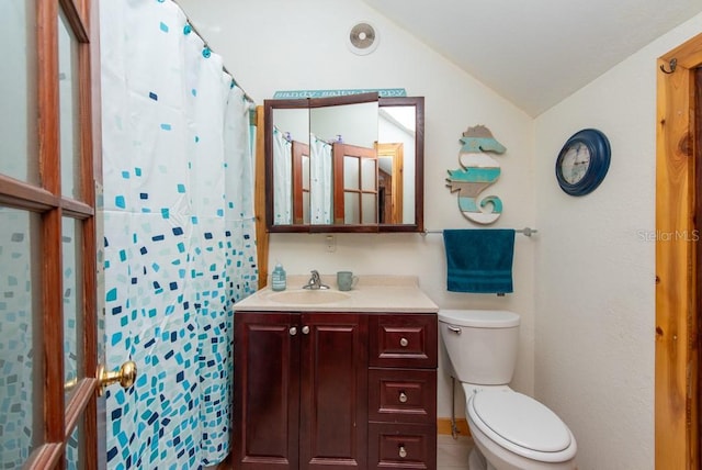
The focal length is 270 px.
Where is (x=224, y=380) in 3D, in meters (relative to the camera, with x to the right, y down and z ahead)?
(-0.59, 0.68, 1.25)

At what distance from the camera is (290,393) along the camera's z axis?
3.86 ft

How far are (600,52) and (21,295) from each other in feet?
5.87

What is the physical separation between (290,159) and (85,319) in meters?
1.23

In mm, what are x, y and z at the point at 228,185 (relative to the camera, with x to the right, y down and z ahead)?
(-606, -247, 1320)

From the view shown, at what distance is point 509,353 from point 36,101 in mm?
1745

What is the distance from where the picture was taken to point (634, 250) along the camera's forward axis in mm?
1005

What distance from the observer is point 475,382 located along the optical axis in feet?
4.44

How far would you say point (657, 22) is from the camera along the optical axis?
2.93ft

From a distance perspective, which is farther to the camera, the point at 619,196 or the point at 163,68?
the point at 619,196

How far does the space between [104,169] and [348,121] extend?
114cm

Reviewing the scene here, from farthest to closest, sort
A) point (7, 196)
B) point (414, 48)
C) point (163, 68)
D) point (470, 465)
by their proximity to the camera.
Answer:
point (414, 48), point (470, 465), point (163, 68), point (7, 196)

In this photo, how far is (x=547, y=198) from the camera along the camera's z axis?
1.47 meters

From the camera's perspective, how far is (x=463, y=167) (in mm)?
1578

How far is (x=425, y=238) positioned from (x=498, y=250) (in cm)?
40

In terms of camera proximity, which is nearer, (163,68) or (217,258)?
(163,68)

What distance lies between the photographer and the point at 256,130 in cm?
156

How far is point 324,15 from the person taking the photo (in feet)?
5.24

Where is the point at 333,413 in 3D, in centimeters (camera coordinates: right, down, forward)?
(-7, 78, 117)

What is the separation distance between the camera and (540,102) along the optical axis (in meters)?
1.45

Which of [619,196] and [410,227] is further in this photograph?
[410,227]

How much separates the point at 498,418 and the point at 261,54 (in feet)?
7.30

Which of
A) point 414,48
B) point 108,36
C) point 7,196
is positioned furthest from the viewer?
point 414,48
